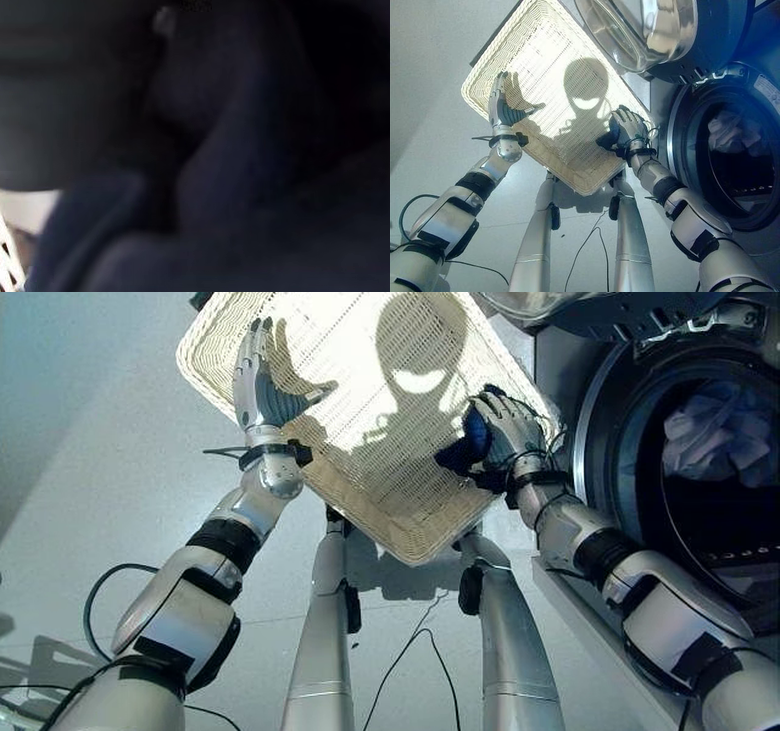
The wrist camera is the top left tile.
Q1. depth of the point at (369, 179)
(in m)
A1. 0.064 m

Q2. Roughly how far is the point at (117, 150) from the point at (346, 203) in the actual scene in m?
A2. 0.051 m

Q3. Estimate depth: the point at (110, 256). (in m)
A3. 0.066 m

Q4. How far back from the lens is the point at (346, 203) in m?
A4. 0.062 m

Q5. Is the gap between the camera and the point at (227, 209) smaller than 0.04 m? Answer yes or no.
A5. no

